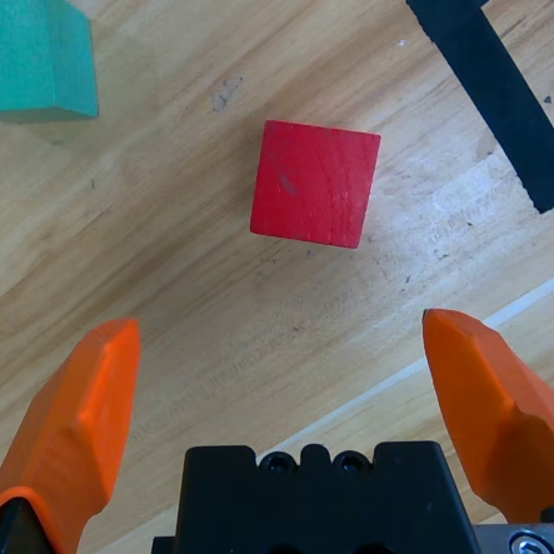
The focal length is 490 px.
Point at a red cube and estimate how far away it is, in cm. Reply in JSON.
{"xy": [314, 184], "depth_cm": 17.1}
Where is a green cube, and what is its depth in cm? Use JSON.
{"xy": [16, 56], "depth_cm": 17.1}
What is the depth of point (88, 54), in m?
0.201
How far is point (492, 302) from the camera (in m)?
0.215
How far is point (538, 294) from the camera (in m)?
0.212
